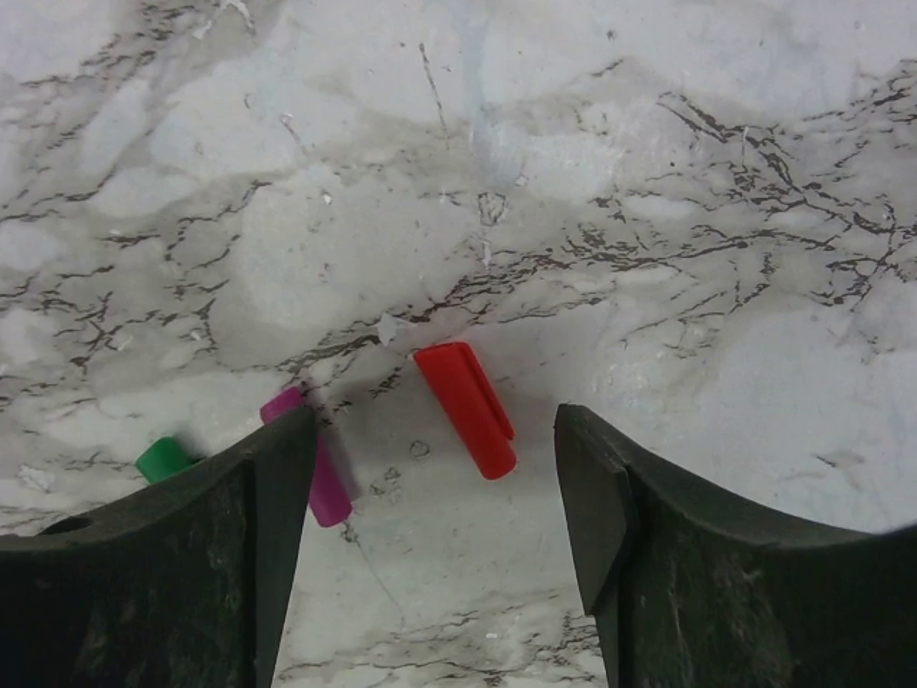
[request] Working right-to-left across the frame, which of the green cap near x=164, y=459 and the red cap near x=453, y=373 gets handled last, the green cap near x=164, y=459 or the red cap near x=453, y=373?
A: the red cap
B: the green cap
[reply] B
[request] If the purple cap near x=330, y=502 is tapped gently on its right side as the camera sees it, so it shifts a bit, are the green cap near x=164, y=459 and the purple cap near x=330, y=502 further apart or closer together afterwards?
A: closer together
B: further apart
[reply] A
